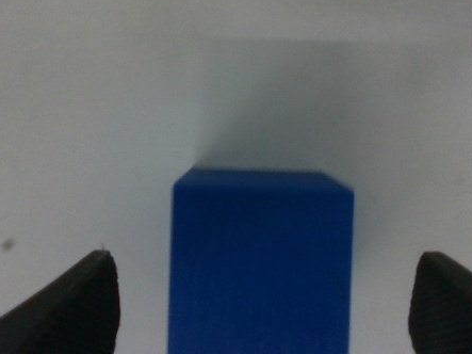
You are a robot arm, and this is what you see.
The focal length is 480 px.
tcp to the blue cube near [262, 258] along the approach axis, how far 0.8 centimetres or so.
